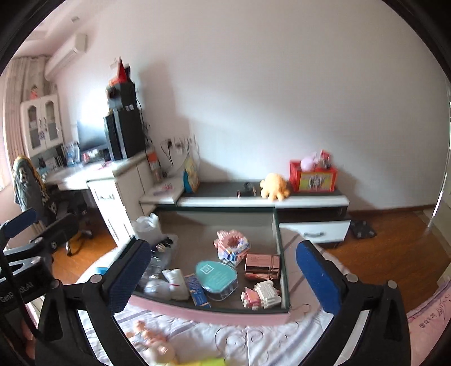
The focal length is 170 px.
Of the white plush toy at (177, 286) and the yellow plush octopus, how many sit further left in the photo than the yellow plush octopus: none or one?
(1) none
(2) one
=> 2
If the yellow plush octopus slid into the white plush toy, which way would the white plush toy get knocked from the camera's view, right or left?
(1) right
(2) left
=> 2
If the picture loses rows of pixels from its top, does the yellow plush octopus outlast the white plush toy?
(1) yes
(2) no
=> 2
In top-left-origin pixel coordinates, is the y of the yellow plush octopus minus the y of the white plush toy negative or positive?
(1) positive
(2) negative
=> 2
To back away from the red box at (318, 179), should the gripper move toward the right or left side of the image?
(1) left
(2) right
=> 1
Measuring x from the photo's centre, increasing to the left, is the red box at (318, 179)'s horizontal error positive or negative?
(1) negative
(2) positive
=> 1
